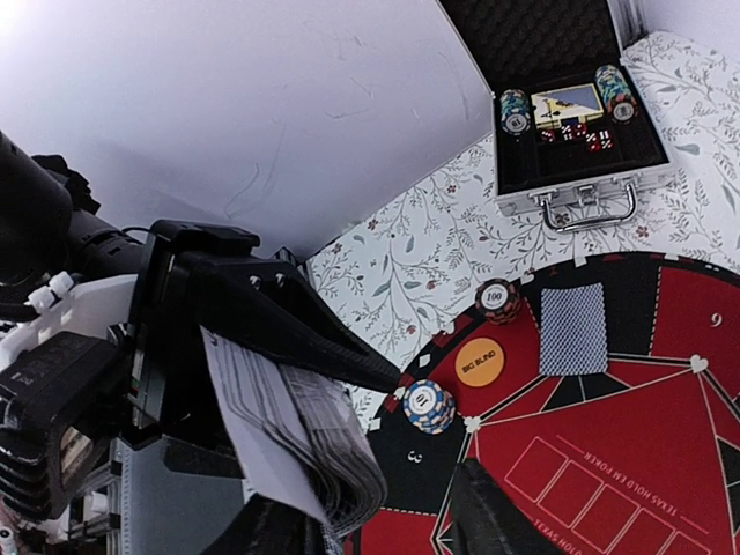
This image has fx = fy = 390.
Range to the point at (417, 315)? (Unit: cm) 43.5 cm
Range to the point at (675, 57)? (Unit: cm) 39.1 cm
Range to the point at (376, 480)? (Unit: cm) 9.6 cm
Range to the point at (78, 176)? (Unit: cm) 19.1 cm
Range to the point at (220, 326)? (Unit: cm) 12.4 cm
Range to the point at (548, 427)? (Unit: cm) 29.3 cm
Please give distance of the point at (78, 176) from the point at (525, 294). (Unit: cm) 38.7 cm
